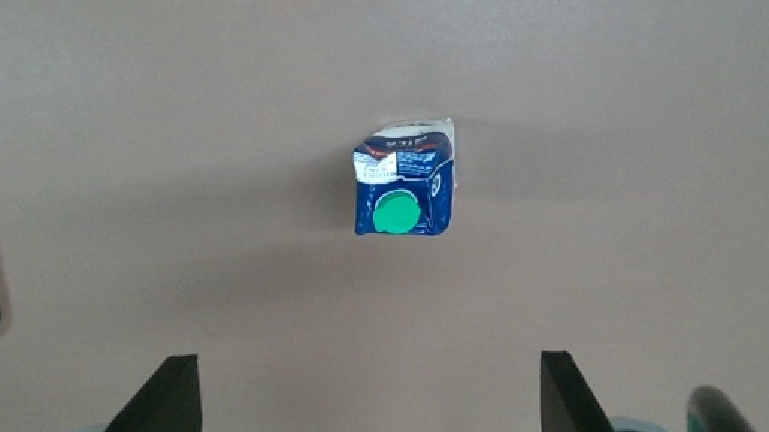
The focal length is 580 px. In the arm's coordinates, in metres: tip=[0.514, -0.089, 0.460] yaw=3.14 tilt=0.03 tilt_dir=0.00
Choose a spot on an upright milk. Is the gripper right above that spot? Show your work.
Upright milk: at (400, 183)
Where the gripper would land: (400, 192)
Gap right in the picture ≈ 0.001 m
Gap up in the picture ≈ 0.007 m
Picture right, in the arm's axes = (cos(yaw), sin(yaw)) = (cos(3.14), sin(3.14)) = (-1.000, 0.002)
Picture up, in the arm's axes = (-sin(yaw), cos(yaw)) = (-0.002, -1.000)
Move = gap right * picture right + gap up * picture up = 0.001 * (-1.000, 0.002) + 0.007 * (-0.002, -1.000) = (-0.001, -0.007) m
Target = tip + move = (0.514, -0.089) + (-0.001, -0.007) = (0.513, -0.096) m
Distance to move = sqrt((-0.001)^2 + (-0.007)^2) = 0.007 m
Lined up (within 0.02 m)? 0.007 < 0.02, so yes
